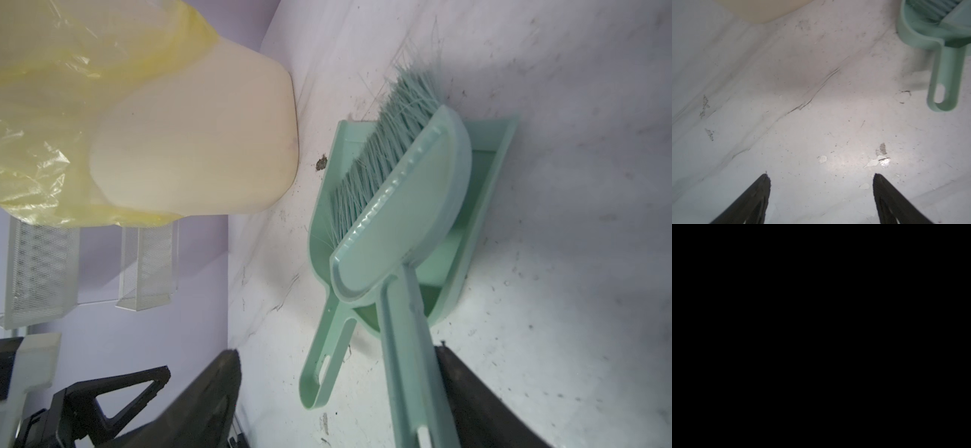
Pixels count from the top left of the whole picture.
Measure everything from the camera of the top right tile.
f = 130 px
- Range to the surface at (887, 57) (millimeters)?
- 193 millimeters.
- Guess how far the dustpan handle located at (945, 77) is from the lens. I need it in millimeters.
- 159 millimeters.
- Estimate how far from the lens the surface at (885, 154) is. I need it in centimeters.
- 20.9 centimeters.
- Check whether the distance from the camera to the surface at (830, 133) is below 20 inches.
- Yep.
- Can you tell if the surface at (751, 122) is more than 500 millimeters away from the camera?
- Nope.
